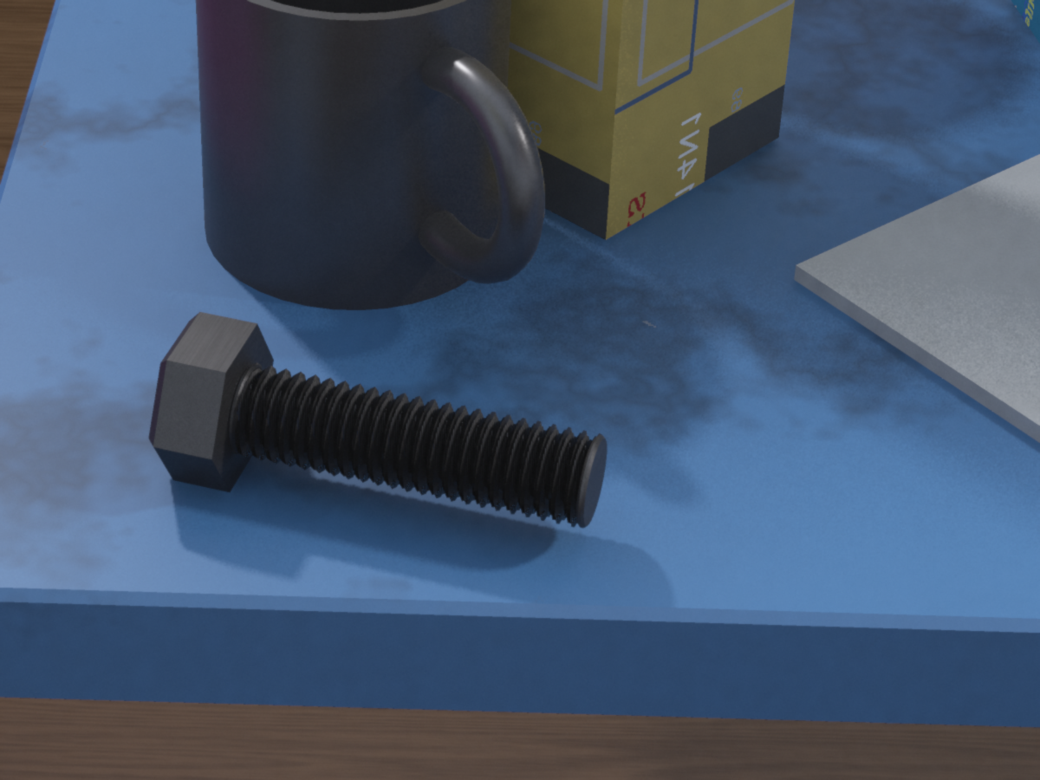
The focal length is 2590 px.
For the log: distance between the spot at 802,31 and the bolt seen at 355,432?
240mm

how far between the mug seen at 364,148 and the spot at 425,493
84mm

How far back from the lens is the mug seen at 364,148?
568mm

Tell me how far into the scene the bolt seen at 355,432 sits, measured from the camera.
524mm

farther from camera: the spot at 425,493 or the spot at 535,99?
The spot at 535,99

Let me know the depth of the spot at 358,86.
558mm

